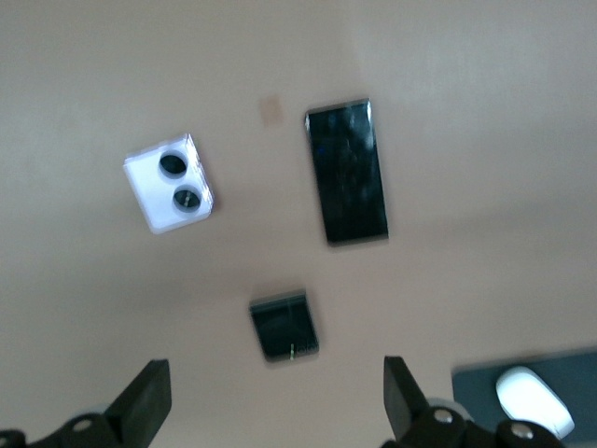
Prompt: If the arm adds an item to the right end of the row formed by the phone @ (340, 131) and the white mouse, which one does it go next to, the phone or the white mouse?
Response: the white mouse

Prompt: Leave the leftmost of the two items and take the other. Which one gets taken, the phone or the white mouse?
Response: the white mouse

